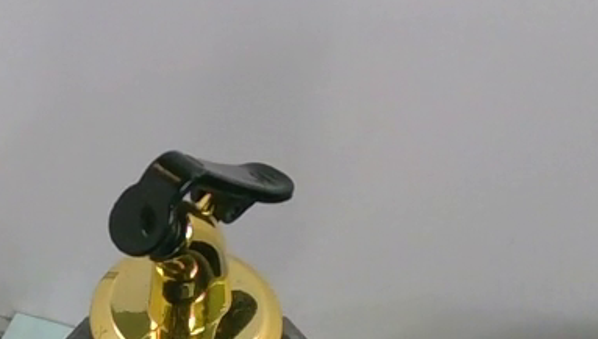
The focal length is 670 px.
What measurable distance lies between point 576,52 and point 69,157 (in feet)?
1.20

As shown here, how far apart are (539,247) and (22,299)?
49.6 centimetres

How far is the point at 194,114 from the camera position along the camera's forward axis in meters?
0.49

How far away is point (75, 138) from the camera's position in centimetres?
52.0

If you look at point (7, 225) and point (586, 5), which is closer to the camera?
point (586, 5)

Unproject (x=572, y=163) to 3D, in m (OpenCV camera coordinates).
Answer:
(0.180, -0.002, 0.483)

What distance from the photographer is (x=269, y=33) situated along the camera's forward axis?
44.7cm

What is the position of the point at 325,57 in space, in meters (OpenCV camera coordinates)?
(0.015, -0.072, 0.453)

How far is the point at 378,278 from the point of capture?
57.7cm

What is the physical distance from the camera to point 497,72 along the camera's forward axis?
1.469ft

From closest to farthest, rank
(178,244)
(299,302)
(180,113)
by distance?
(178,244), (180,113), (299,302)

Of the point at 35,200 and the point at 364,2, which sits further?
the point at 35,200

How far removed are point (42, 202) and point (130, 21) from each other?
0.679ft

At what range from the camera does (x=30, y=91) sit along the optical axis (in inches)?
19.52

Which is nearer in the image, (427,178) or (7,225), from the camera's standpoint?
(427,178)

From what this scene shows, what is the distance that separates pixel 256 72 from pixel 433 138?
12.9 centimetres

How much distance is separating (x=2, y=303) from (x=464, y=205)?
0.48m

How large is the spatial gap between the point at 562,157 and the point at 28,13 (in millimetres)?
374

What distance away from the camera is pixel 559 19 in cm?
42.3

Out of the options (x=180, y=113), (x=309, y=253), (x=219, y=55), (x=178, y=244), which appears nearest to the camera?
(x=178, y=244)

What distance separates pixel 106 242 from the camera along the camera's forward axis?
0.59m

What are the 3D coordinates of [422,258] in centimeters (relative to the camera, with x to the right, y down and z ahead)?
(9.7, 7.3, 55.6)

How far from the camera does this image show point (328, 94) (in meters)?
0.47
